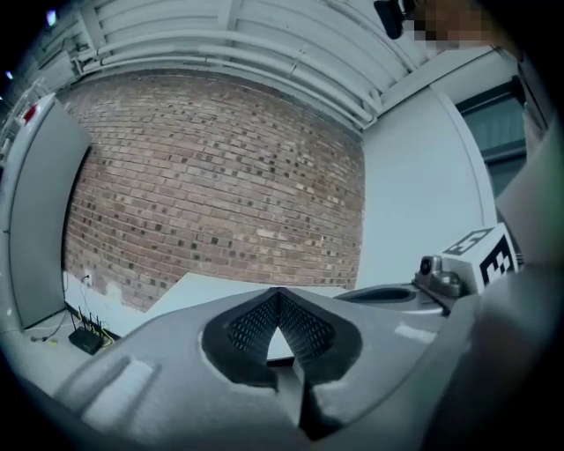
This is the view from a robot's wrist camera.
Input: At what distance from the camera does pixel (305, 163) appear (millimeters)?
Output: 1060 millimeters
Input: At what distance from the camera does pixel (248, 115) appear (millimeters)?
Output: 917 millimeters
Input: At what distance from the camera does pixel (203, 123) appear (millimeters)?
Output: 789 millimeters
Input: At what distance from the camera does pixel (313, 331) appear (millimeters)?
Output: 62 millimeters
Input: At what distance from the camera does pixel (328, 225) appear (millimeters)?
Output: 1096 millimeters
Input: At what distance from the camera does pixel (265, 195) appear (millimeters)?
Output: 922 millimeters
